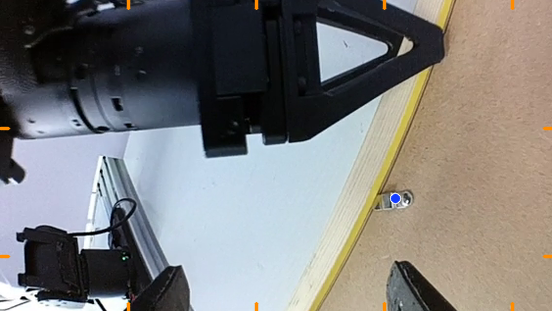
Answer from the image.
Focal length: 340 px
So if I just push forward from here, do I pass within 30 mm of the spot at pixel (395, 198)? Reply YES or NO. NO
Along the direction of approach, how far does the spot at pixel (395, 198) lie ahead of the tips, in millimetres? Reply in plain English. The spot at pixel (395, 198): 64 mm.
